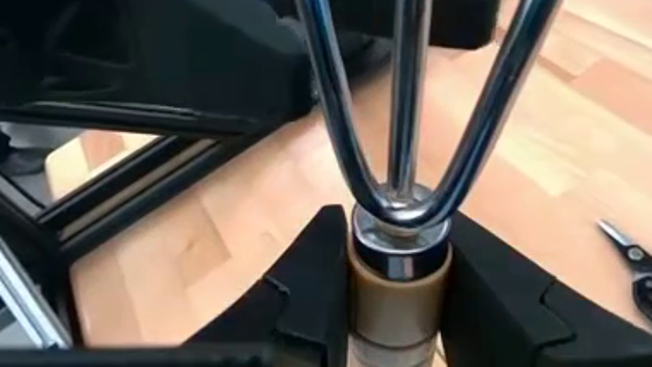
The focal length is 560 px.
farther from viewpoint the spot at x=205, y=192 vs the metal fork at pixel x=409, y=40	the spot at x=205, y=192
sensor-to-spot at x=42, y=271 distance	0.53 metres
the spot at x=21, y=247 depth value	0.51 metres
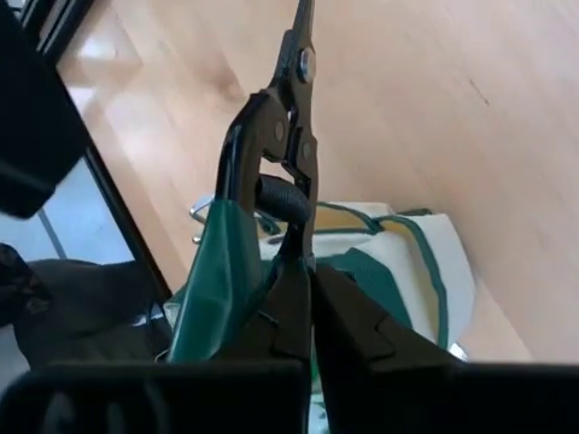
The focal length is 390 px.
farther from viewpoint the pruning shears at pixel x=276, y=198 vs the spot at x=448, y=75	the spot at x=448, y=75
sensor-to-spot at x=111, y=64 distance	0.46 metres
the spot at x=386, y=239 depth value	0.21 metres
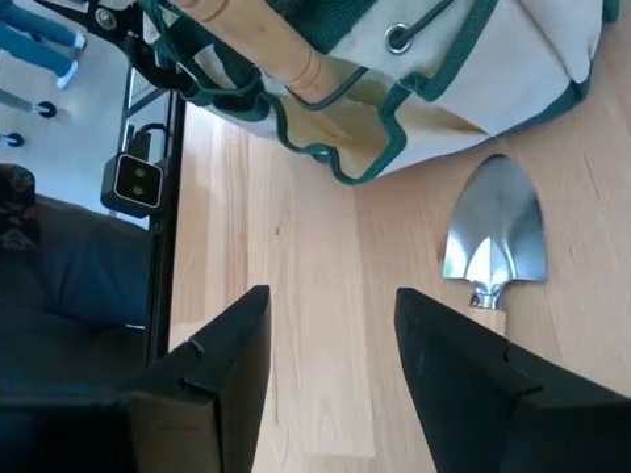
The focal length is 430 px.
farther from viewpoint the spot at x=79, y=176 vs the trowel at pixel x=494, y=237	the spot at x=79, y=176
sensor-to-spot at x=572, y=348 distance	0.19 metres
the spot at x=387, y=318 depth value	0.24 metres
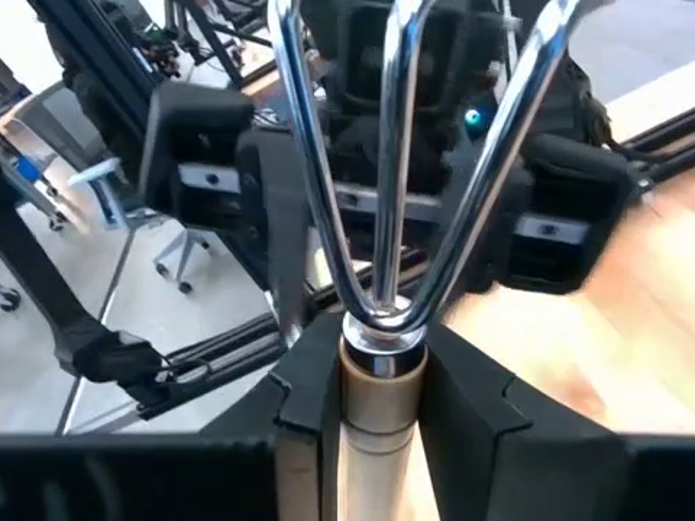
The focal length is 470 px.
farther from viewpoint the fork at pixel x=384, y=379 vs the spot at x=469, y=61	the spot at x=469, y=61
sensor-to-spot at x=42, y=387 distance	2.48 metres
the spot at x=608, y=165 depth value	0.17 metres
